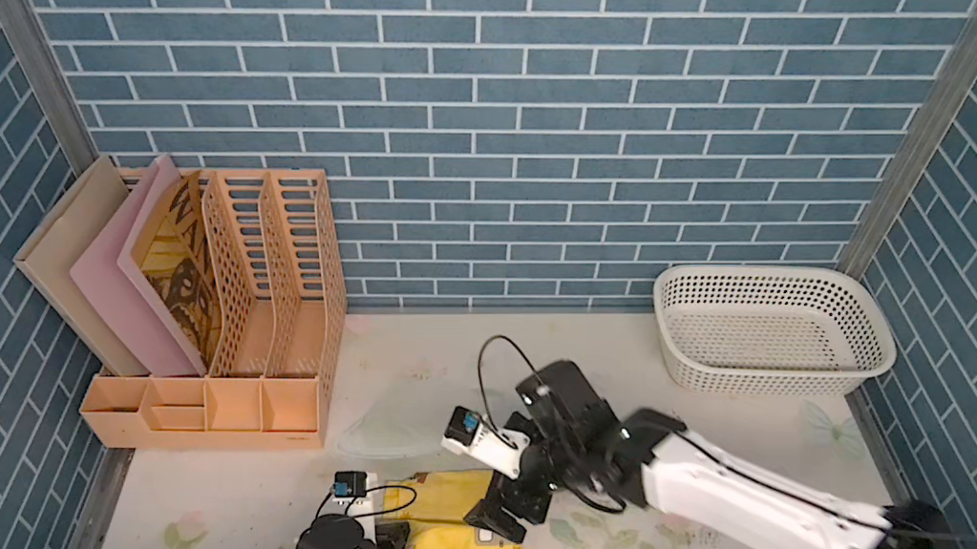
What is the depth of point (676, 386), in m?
1.12
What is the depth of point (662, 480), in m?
0.59
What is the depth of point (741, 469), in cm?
56.2
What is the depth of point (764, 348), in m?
1.18
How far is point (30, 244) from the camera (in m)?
0.88
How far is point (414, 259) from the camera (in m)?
1.18
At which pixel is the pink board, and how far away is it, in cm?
(115, 274), 87.7 cm
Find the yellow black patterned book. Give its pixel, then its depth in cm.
(176, 251), 100.6 cm
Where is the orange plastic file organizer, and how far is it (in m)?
(276, 372), 1.085 m
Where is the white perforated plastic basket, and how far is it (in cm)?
(738, 327), 121.5 cm
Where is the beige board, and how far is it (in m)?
(49, 258), 0.883 m
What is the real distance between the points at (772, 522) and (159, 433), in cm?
84.8
